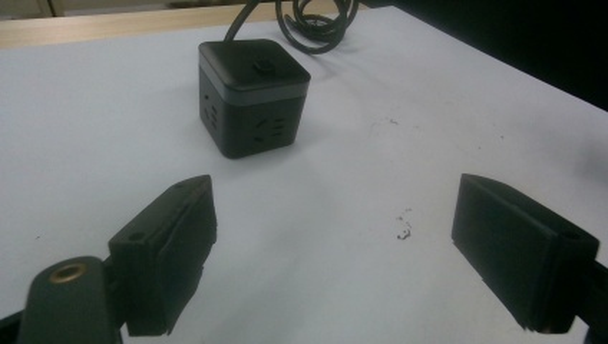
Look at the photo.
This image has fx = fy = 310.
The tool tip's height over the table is 7.4 cm.
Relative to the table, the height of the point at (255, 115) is 3.6 cm.
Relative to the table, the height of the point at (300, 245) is 0.0 cm.
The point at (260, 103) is 4.5 cm above the table.
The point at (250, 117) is 3.5 cm above the table.
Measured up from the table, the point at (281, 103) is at 4.2 cm.
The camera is 15.6 cm above the table.
